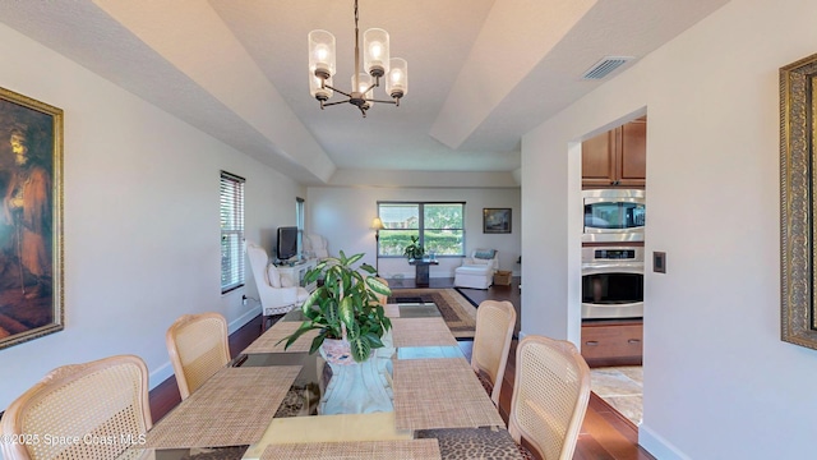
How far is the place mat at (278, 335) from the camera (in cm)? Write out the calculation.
Opposite edges: (243, 351), (309, 348)
True span: about 34.3 cm
Span in pixels = sqrt((309 - 243)^2 + (351 - 348)^2) = 66 px
Focal length: about 330 px
Distance = focal length * true span / span in pixels = 330 * 34.3 / 66 = 171.5 cm
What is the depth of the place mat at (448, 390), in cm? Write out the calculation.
Opposite edges: (394, 413), (497, 409)
True span: about 35.7 cm
Span in pixels = sqrt((497 - 394)^2 + (413 - 409)^2) = 103 px
Distance = focal length * true span / span in pixels = 330 * 35.7 / 103 = 114.4 cm
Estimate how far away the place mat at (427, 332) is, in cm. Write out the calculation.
Opposite edges: (392, 333), (451, 331)
True span: about 32.2 cm
Span in pixels = sqrt((451 - 392)^2 + (333 - 331)^2) = 59 px
Distance = focal length * true span / span in pixels = 330 * 32.2 / 59 = 180.1 cm
